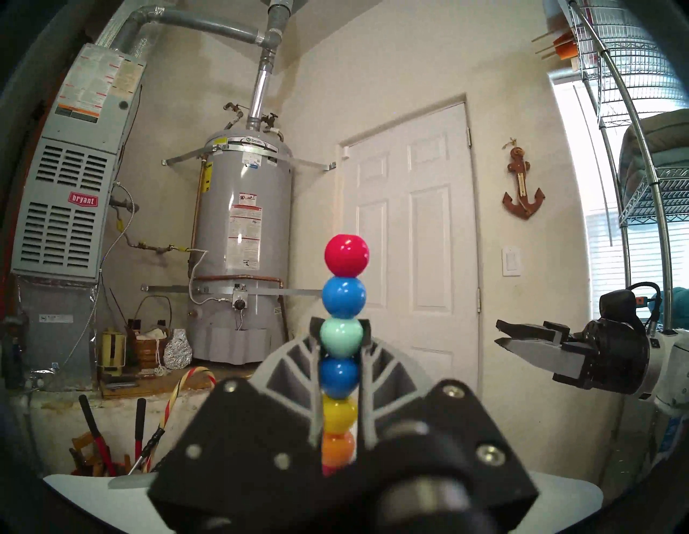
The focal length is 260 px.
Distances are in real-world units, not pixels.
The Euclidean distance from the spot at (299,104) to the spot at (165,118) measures 3.5 ft.
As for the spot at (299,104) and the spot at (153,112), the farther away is the spot at (299,104).
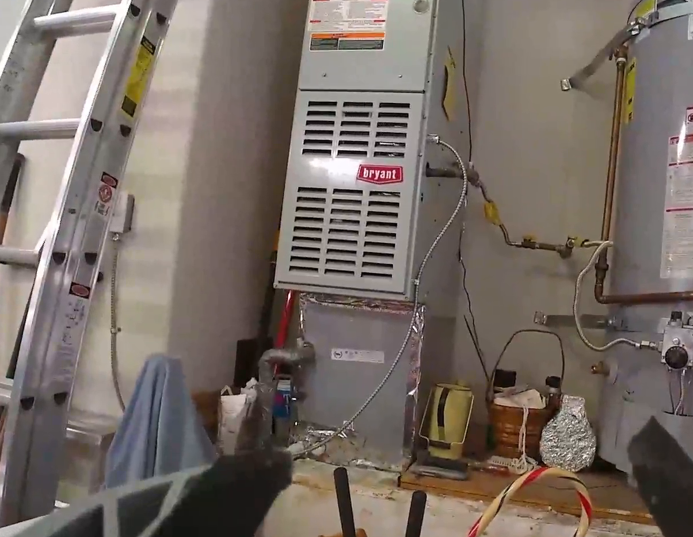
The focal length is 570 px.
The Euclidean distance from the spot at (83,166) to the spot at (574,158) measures 5.1 ft.
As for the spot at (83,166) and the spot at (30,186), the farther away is the spot at (30,186).
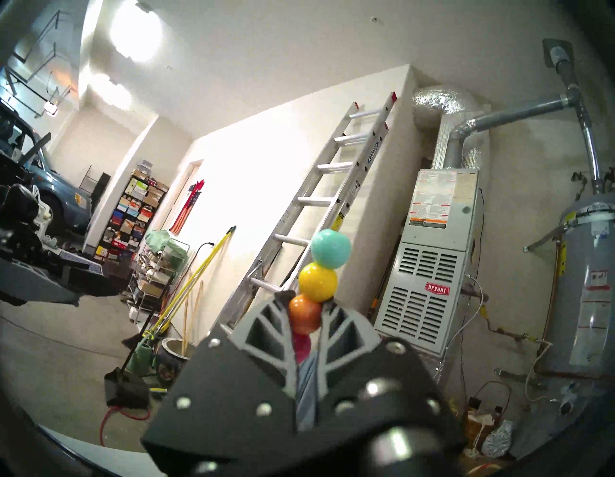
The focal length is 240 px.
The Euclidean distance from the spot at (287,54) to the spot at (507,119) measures 7.0 ft.
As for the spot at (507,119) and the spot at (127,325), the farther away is the spot at (127,325).
